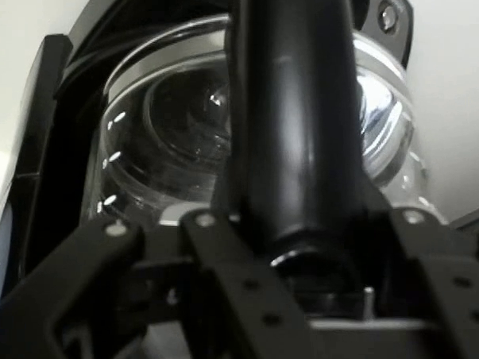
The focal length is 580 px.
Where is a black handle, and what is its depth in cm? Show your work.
Location: (295, 175)
Edge pixels: (230, 89), (357, 89)
Size in pixels = 357 − 230 = 127 px
True size ≈ 3.2 cm
Depth = focal length × true size ÷ size in pixels = 580 × 3.2 ÷ 127 = 14.6 cm
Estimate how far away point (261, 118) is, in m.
0.143
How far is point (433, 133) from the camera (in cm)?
39.7
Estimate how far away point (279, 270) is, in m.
0.132
